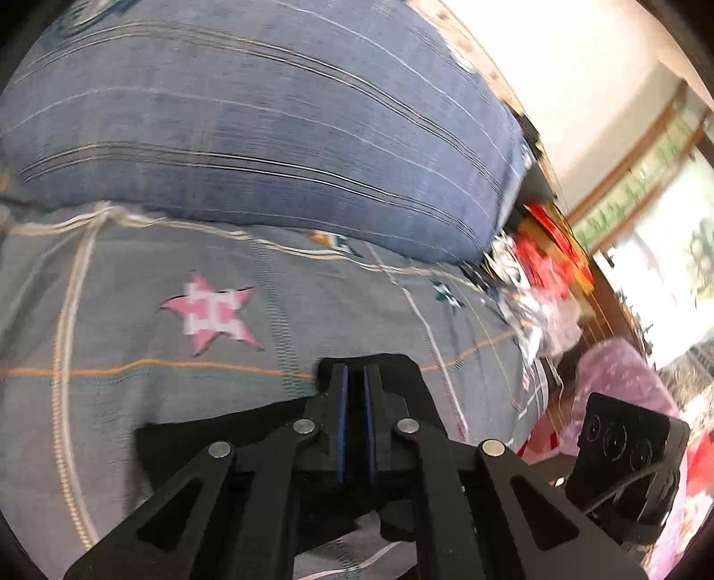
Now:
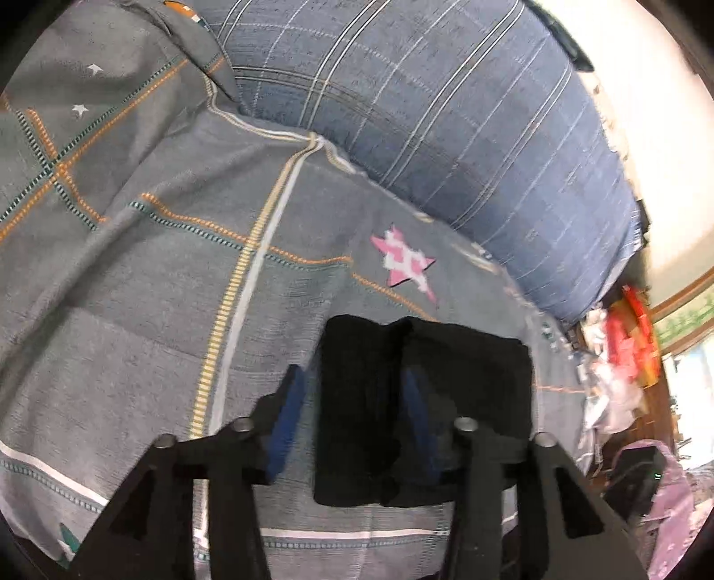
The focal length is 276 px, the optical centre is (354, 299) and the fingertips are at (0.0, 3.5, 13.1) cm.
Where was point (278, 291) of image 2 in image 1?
[87, 416]
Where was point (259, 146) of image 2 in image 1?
[51, 251]
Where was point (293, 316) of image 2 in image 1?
[106, 436]
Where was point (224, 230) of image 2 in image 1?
[35, 370]
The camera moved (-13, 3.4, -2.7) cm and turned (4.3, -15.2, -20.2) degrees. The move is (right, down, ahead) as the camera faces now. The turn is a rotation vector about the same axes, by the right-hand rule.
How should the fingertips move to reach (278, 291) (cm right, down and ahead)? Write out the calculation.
In image 1: (87, 416)
Lens distortion: too large to triangulate
Depth by eye ≈ 19.1 cm
Right of the camera = (x − centre x) × depth ÷ focal length = (278 − 354) × 19.1 ÷ 276 = -5.3 cm
Down from the camera = (y − centre y) × depth ÷ focal length = (291 − 299) × 19.1 ÷ 276 = -0.6 cm
From the fingertips = (right, down, depth) − fingertips = (-5.3, -0.6, 19.1) − (0.0, 3.5, 13.1) = (-5.3, -4.1, 6.0) cm
Would closing now pinch that exact spot? no
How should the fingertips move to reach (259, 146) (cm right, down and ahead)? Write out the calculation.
In image 1: (51, 251)
Lens distortion: too large to triangulate
Depth by eye ≈ 23.2 cm
Right of the camera ≈ -9.5 cm
Down from the camera ≈ -15.3 cm
From the fingertips = (right, down, depth) − fingertips = (-9.5, -15.3, 23.2) − (0.0, 3.5, 13.1) = (-9.5, -18.8, 10.1) cm
Would closing now pinch that exact spot? no
